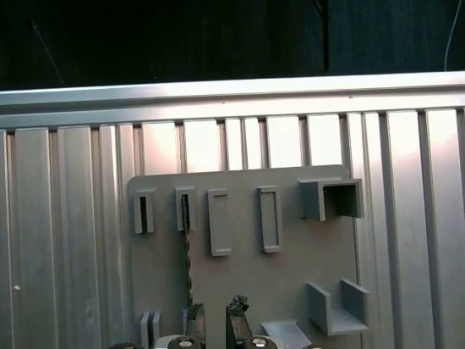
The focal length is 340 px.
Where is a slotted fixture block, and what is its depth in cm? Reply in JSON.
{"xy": [345, 321], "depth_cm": 28.4}
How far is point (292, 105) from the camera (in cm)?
32.4
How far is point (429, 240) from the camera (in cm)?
32.3
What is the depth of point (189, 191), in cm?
29.3
